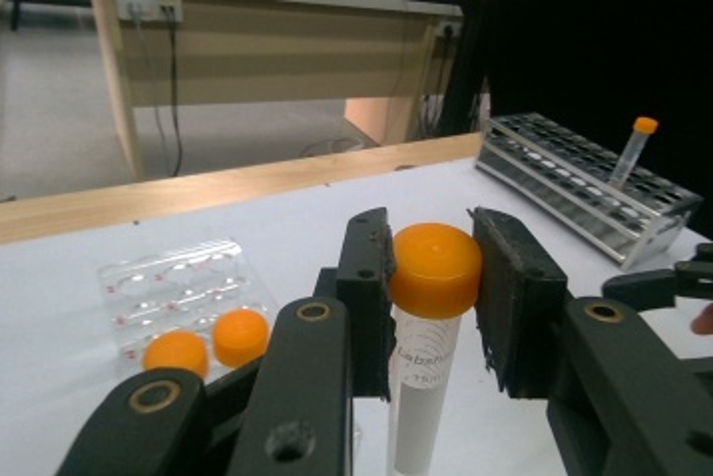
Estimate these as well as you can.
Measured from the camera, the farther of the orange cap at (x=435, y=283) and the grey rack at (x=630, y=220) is the grey rack.
